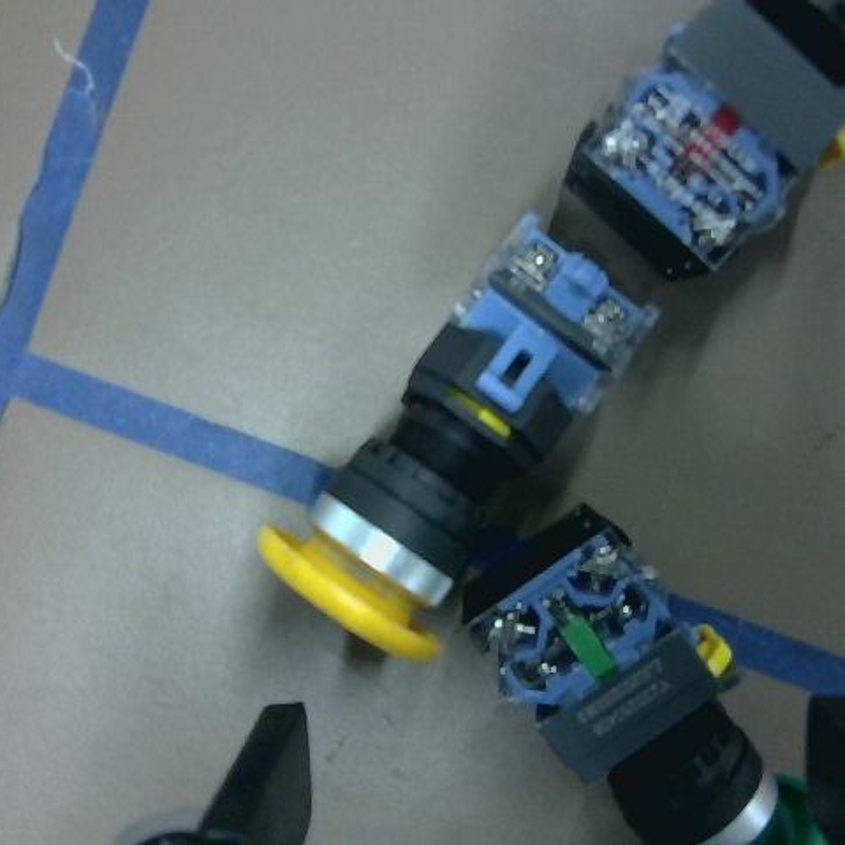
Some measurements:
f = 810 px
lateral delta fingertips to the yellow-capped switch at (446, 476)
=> Estimate: 1.9 cm to the left.
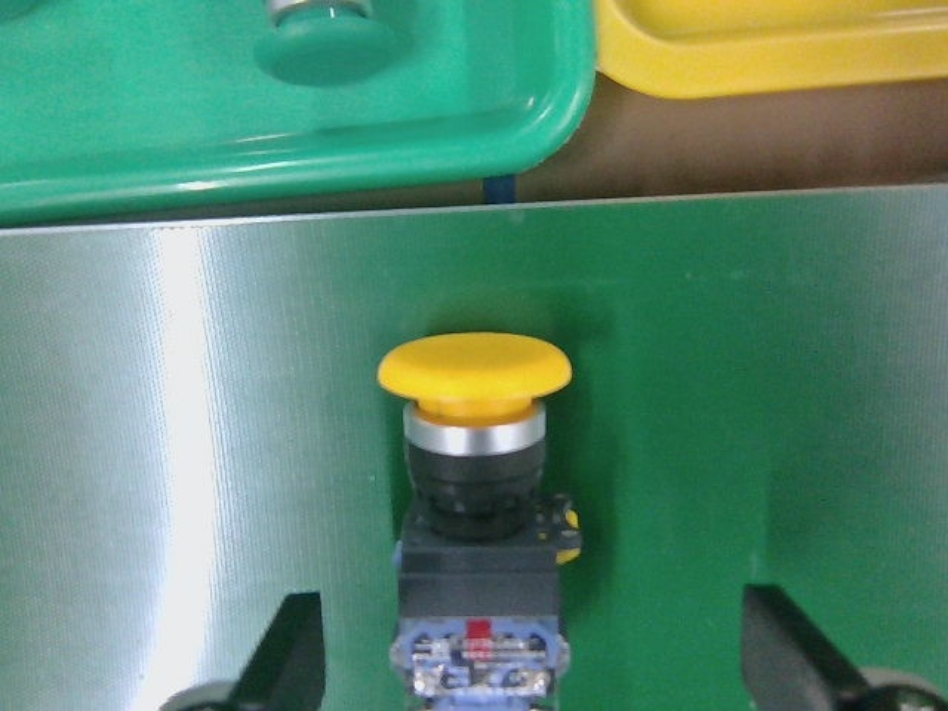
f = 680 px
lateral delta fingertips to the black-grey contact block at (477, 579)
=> Estimate: 1.2 cm to the left.
